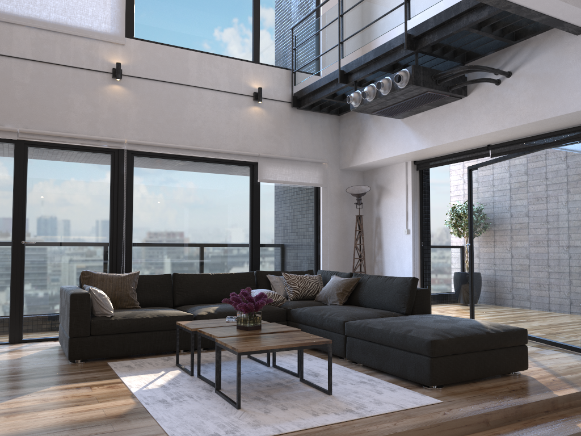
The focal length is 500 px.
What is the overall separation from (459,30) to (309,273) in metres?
3.12

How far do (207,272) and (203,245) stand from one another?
0.33m

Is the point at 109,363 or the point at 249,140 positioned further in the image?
the point at 249,140

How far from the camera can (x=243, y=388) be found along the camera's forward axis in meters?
3.39

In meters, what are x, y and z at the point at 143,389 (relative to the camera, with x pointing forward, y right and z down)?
(3.35, -0.98, 1.09)

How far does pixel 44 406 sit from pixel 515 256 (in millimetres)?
4840

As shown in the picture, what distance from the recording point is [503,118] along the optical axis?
15.2 ft

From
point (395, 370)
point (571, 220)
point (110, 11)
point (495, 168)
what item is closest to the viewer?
point (395, 370)

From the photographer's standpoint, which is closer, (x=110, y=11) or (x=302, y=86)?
(x=110, y=11)

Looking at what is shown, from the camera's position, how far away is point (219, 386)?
3.35 meters

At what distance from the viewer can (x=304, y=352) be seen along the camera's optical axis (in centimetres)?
457

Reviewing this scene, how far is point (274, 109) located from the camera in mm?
6491

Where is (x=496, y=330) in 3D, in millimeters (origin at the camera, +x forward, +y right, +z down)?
(3690, 1513, 769)

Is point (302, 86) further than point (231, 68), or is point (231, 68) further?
point (302, 86)

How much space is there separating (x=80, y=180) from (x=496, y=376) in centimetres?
444

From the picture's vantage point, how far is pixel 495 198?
602 centimetres

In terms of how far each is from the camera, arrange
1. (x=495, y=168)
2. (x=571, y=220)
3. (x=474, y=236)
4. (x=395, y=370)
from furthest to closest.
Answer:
(x=474, y=236) > (x=495, y=168) > (x=571, y=220) > (x=395, y=370)

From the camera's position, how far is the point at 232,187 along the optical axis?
6.25m

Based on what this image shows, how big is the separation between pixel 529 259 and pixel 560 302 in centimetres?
61

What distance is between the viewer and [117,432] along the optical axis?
2.57 metres

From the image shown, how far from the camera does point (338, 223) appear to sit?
6.90m

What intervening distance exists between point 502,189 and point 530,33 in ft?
6.61

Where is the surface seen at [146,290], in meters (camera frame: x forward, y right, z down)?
(5.10, -1.46, 0.66)
